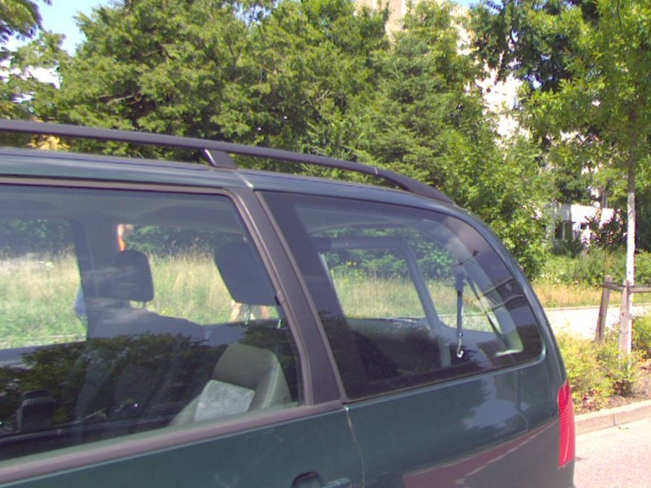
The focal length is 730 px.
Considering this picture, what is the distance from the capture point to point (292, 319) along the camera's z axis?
3457 mm

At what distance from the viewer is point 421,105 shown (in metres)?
20.1

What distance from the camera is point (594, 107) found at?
26.3ft

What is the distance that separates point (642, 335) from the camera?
9.01m

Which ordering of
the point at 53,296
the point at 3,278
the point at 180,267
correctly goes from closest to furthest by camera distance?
1. the point at 3,278
2. the point at 53,296
3. the point at 180,267

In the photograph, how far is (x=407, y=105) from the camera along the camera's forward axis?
2023cm

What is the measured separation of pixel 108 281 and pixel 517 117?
7.68 m

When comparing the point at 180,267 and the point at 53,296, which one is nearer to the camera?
the point at 53,296

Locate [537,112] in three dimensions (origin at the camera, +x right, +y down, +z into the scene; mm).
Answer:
(2427, -1449, 8115)

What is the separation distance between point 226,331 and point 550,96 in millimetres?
6006

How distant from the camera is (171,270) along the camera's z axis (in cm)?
165

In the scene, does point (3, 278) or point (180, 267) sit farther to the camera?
point (180, 267)

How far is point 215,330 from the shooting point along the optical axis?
3237 millimetres

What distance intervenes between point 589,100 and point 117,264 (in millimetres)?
7665

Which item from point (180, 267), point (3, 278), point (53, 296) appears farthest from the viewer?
point (180, 267)

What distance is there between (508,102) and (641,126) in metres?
1.58

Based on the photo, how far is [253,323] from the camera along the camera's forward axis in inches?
131

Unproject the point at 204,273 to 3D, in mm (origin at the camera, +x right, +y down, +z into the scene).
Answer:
(-273, 66, 1708)

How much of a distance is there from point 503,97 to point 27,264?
8.01 metres

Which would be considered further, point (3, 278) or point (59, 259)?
point (59, 259)

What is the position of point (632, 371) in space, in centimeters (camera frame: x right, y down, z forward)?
(317, 128, 722)

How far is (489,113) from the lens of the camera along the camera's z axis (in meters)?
18.6

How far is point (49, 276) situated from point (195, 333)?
173cm
